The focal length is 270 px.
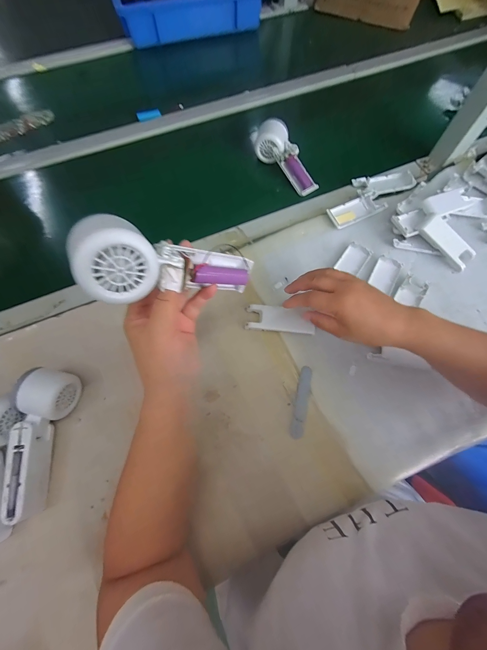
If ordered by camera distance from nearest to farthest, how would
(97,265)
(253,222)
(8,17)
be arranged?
(97,265)
(253,222)
(8,17)

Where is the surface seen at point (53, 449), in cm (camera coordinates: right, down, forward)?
(-24.6, 16.1, 34.6)

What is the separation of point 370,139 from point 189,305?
28.59 inches

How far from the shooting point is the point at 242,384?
37.7cm

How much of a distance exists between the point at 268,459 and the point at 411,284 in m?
0.34

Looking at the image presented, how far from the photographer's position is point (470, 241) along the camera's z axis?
435 millimetres

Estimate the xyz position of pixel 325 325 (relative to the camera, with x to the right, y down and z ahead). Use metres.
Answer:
(0.100, 0.001, 0.325)

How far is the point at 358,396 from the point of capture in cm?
37.0

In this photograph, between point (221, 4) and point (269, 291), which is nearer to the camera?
point (269, 291)

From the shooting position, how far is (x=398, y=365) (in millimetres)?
376

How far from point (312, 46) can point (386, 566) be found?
1.22 meters

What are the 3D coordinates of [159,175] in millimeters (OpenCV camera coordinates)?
(-215, -381, 682)

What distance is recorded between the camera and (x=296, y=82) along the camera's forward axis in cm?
71.6

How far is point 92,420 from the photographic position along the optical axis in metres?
0.37

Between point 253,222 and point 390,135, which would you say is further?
point 390,135

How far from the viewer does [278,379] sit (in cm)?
38.3

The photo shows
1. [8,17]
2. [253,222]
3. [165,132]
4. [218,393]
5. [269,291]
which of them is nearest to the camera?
[218,393]

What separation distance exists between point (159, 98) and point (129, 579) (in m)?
1.05

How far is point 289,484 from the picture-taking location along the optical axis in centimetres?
33.5

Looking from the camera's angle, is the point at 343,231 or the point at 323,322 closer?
the point at 323,322

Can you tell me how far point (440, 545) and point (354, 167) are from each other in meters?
0.84

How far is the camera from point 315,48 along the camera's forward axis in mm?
829

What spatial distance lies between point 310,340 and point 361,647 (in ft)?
0.95
